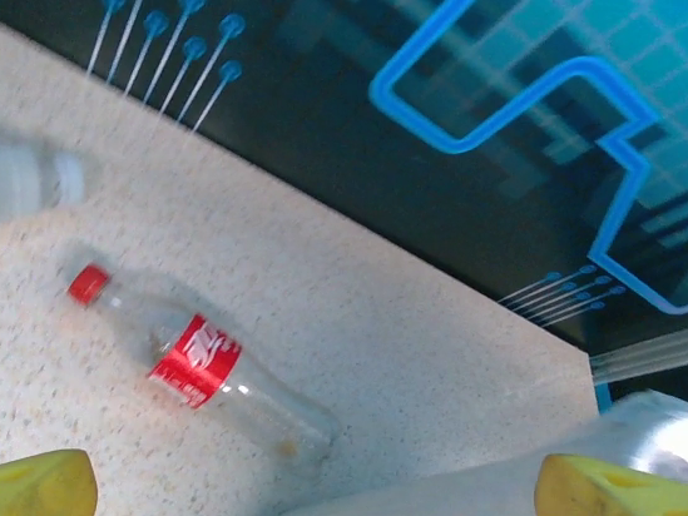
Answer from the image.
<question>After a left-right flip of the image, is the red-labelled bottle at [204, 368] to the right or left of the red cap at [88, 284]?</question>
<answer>Left.</answer>
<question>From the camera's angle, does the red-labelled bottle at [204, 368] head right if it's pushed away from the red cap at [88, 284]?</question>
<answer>Yes.</answer>
